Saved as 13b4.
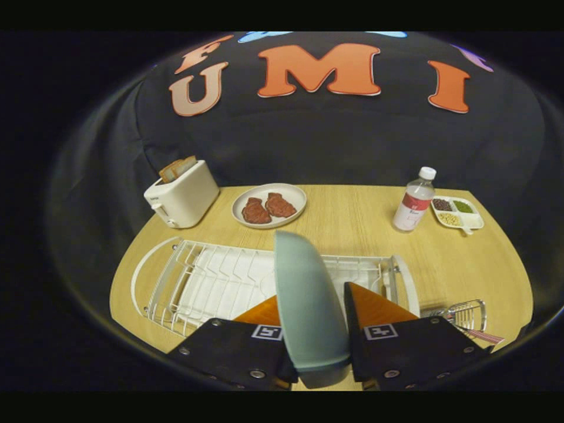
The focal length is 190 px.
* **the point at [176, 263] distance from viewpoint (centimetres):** 39.5
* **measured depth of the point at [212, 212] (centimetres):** 53.1
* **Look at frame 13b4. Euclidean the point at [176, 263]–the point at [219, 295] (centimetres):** 15.1
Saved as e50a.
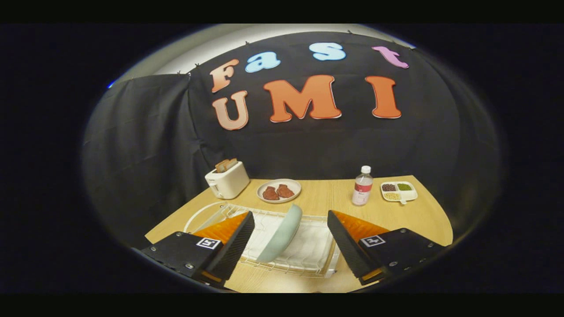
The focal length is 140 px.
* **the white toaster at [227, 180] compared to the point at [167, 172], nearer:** white toaster at [227, 180]
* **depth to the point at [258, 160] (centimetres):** 76.6
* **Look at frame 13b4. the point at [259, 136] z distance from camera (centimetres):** 51.2
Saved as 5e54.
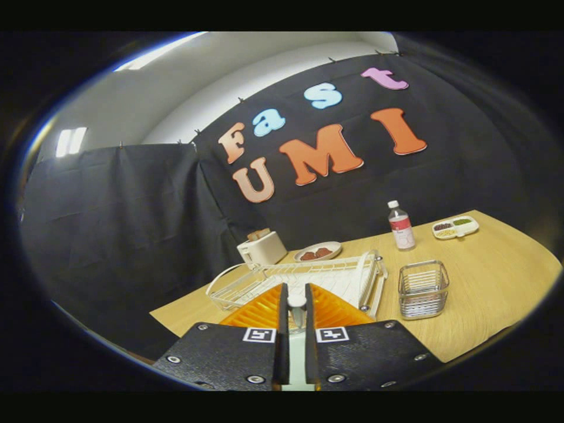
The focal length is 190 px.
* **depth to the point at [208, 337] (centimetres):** 6.1
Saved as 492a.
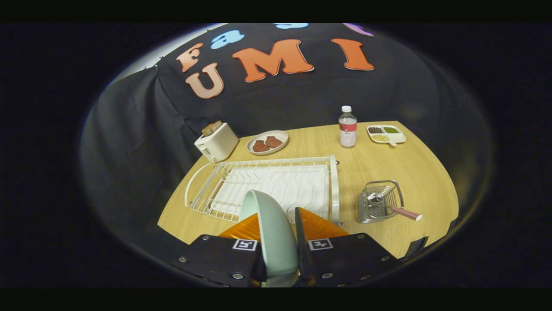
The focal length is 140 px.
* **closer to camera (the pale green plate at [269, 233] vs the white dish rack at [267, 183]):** pale green plate
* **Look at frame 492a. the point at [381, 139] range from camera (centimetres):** 45.7
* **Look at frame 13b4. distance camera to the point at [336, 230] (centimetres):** 41.9
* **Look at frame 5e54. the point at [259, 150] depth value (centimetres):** 95.9
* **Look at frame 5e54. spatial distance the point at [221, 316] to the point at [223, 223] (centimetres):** 83.0
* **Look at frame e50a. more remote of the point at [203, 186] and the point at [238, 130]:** point at [203, 186]
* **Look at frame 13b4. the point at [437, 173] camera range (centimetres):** 45.5
